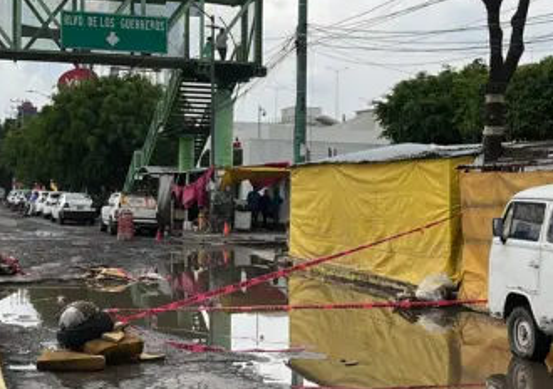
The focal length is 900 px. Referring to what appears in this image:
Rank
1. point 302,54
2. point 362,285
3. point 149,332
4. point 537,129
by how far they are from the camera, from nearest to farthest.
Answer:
point 149,332 → point 362,285 → point 302,54 → point 537,129

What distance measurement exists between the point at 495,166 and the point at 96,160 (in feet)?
131

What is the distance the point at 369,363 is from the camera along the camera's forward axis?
9.83 meters

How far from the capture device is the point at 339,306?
47.4 ft

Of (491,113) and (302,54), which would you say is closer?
(491,113)

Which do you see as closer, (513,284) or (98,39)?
(513,284)

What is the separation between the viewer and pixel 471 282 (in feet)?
46.0

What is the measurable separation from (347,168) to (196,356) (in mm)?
8942

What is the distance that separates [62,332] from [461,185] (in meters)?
7.25

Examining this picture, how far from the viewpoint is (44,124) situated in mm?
54071

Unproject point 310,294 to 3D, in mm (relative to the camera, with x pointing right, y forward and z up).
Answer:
(622, 16249, -1805)

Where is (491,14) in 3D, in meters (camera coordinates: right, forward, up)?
(3.71, 15.56, 3.10)

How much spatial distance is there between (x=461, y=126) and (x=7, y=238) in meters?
20.1

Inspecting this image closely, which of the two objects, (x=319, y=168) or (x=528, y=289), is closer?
(x=528, y=289)

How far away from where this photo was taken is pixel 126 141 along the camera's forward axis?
50.6 meters

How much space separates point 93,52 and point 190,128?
1067cm

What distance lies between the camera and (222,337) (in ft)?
38.0

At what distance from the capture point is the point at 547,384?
8688 millimetres

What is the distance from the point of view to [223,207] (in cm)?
3253

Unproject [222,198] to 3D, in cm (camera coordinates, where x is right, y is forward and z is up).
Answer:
(-197, 3253, -15)

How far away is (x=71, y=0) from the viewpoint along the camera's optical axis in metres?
29.6

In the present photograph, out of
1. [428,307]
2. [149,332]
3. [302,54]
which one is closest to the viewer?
[149,332]

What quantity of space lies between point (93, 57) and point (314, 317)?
59.3 feet
